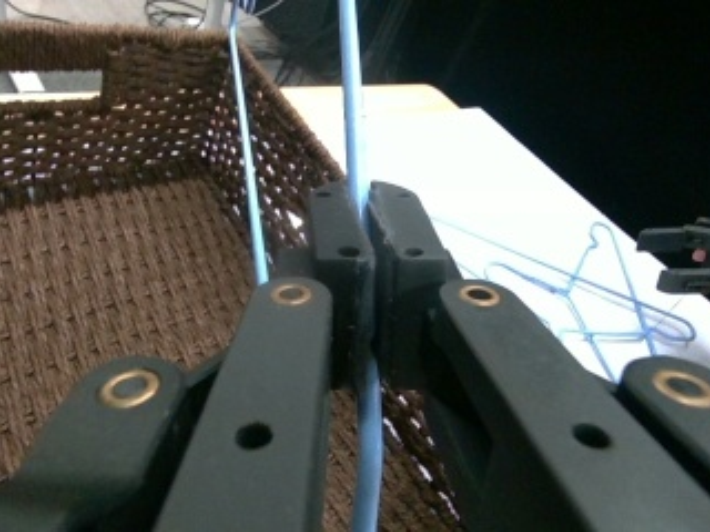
Need depth of the point at (143, 187) from the camera. Measure in m. No need to be exact. Just the number.
0.36
Need depth of the point at (602, 264) from the camera. Measure in m. No need to be exact. Just the number.
0.60
Need depth of the point at (167, 60) from the camera. Measure in m. No need to be exact. Just the number.
0.32
Need depth of the point at (269, 318) from the camera. Measure in m. No need to be exact. Just the number.
0.07
Need depth of the point at (602, 362) from the camera. Measure in m. No need to be exact. Just the number.
0.46
Need depth of the point at (347, 431) from the camera. Measure in m. No need to be exact. Just the number.
0.30
